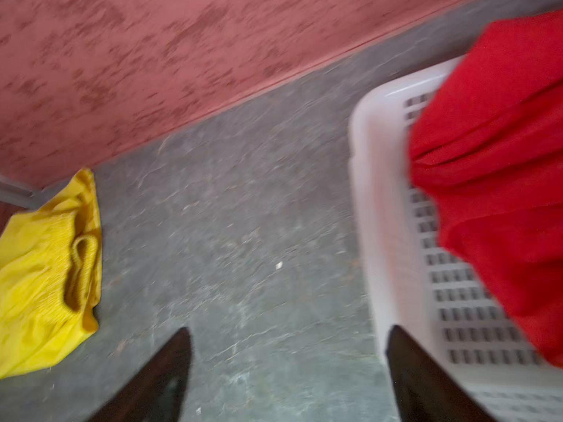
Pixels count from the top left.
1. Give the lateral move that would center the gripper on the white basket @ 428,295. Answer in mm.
145 to the right
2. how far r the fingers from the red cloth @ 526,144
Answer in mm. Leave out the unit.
251
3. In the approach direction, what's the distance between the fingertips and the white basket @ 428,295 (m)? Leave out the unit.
0.117
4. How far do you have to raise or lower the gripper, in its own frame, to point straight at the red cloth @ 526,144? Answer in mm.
34 up
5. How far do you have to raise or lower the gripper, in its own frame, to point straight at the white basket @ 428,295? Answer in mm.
103 down
